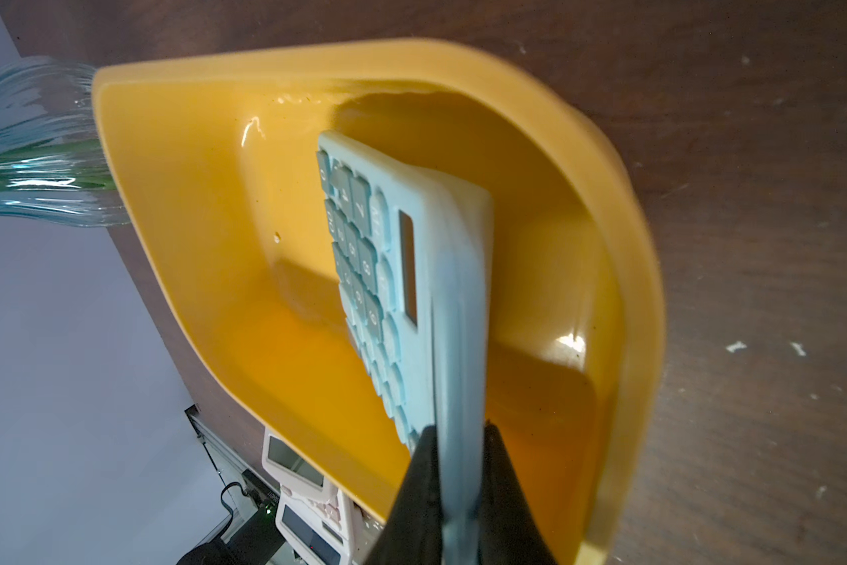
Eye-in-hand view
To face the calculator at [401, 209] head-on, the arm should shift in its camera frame up.
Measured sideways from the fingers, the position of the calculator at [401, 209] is 0.014 metres to the left.
